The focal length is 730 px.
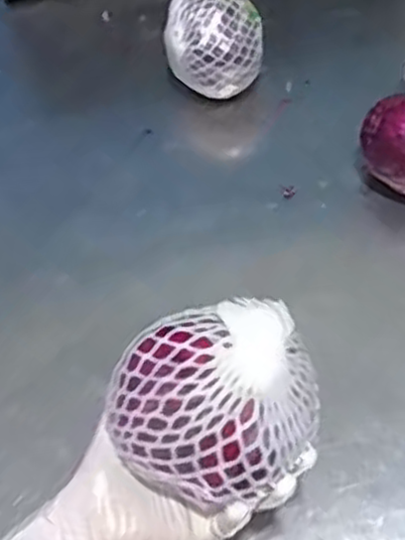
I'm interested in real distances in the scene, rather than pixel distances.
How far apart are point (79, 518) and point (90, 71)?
569 millimetres

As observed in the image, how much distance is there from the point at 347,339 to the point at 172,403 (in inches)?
11.15

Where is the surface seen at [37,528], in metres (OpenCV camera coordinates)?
(-0.091, 0.143, 0.449)

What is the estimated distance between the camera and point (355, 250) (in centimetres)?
69.1

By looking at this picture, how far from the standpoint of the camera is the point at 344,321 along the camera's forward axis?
0.66m

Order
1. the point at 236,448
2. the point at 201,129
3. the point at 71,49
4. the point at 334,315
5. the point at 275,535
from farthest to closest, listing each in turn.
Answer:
the point at 71,49 → the point at 201,129 → the point at 334,315 → the point at 275,535 → the point at 236,448

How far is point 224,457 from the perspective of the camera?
409 millimetres

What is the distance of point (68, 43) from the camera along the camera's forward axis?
2.962ft

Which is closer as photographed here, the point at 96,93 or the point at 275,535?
the point at 275,535

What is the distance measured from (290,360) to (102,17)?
0.63 meters

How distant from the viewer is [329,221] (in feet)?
2.32

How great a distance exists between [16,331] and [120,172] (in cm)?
20.1

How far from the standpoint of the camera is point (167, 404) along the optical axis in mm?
406

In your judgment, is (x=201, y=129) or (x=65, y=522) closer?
(x=65, y=522)

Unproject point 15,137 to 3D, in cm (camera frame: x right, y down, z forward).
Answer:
(-21.2, -15.1, 84.0)

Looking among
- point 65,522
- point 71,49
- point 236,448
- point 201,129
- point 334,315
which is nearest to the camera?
point 236,448

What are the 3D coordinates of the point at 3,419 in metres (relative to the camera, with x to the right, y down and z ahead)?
(-0.165, 0.122, 0.658)

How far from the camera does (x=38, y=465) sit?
62.8 centimetres

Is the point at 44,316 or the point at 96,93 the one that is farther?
the point at 96,93

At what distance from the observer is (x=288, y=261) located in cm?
69.1

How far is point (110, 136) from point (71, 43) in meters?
0.17

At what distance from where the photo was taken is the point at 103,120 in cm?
83.5

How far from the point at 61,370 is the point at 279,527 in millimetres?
230
